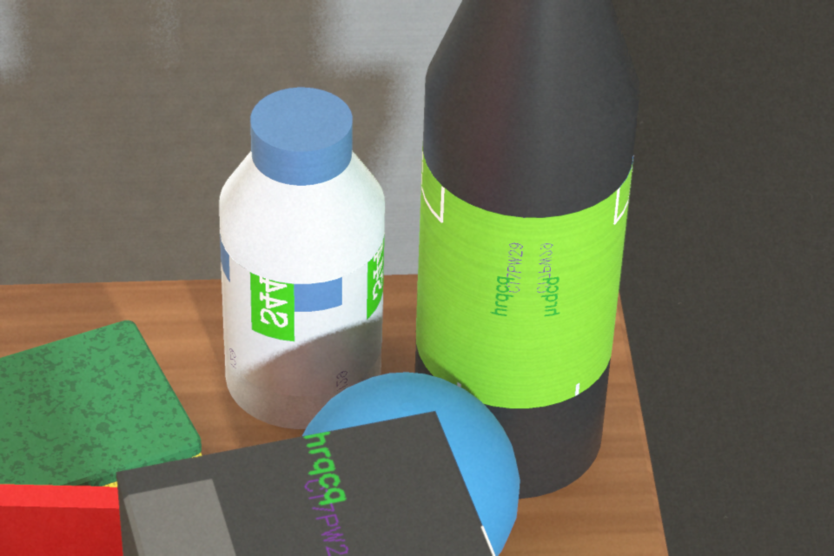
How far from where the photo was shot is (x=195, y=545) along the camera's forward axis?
364 mm

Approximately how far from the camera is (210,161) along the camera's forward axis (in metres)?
1.21

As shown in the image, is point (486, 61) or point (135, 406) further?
point (135, 406)

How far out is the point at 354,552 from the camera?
364 mm

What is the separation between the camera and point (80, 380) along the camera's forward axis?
0.76 metres

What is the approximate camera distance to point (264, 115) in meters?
0.72

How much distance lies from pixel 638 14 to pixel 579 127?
6.048 ft

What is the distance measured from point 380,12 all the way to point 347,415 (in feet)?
1.59

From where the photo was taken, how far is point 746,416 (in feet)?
6.79

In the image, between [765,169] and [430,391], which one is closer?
[430,391]

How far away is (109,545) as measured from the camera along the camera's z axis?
0.60 metres

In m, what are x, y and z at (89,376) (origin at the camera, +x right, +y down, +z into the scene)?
(-0.101, 0.030, 0.758)

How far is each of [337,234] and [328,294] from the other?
2.1 centimetres

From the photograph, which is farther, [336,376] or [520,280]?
[336,376]

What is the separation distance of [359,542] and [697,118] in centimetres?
202.7

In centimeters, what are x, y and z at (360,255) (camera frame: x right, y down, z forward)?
(-1.7, -0.7, 73.7)

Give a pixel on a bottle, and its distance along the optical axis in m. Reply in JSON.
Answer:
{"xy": [301, 261], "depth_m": 0.729}

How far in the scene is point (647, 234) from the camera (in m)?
2.24
